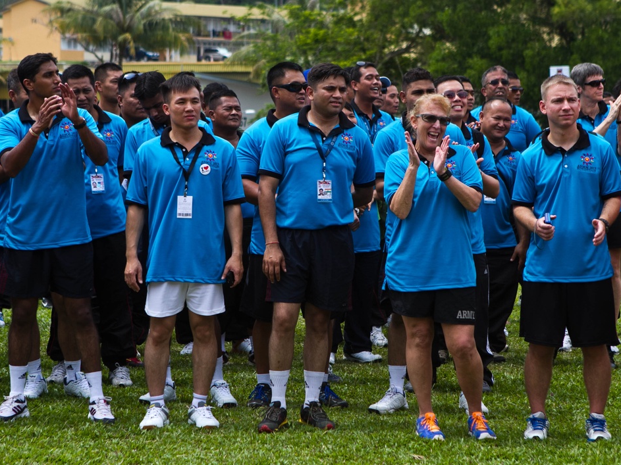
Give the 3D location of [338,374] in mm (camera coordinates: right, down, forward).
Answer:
(244, 1254, 15226)

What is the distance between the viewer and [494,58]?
52636mm

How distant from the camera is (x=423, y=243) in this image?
36.2ft

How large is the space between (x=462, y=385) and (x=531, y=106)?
1706 inches

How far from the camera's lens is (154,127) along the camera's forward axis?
47.9 ft

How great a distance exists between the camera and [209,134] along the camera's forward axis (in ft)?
39.2

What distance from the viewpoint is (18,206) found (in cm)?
1211

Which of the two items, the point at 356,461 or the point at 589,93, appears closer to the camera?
the point at 356,461

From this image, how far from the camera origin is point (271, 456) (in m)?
10.3

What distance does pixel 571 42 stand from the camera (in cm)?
5166

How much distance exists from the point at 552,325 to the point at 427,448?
1.11 metres

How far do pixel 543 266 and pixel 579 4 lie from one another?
38980 millimetres

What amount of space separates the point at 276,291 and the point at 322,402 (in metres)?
1.53

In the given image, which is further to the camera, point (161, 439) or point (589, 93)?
point (589, 93)

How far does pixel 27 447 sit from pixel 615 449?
358cm

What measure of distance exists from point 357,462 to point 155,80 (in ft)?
19.4

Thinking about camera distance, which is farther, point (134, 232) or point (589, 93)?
point (589, 93)

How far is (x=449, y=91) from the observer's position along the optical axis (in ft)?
47.4

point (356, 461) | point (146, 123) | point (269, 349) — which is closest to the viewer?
point (356, 461)

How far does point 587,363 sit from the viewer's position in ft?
36.1

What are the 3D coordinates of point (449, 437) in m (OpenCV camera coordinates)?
(0.89, 1.32, 11.06)

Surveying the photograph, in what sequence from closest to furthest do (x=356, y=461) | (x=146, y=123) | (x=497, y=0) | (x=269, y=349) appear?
(x=356, y=461), (x=269, y=349), (x=146, y=123), (x=497, y=0)

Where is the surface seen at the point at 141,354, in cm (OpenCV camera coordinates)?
(-168, 121, 1715)
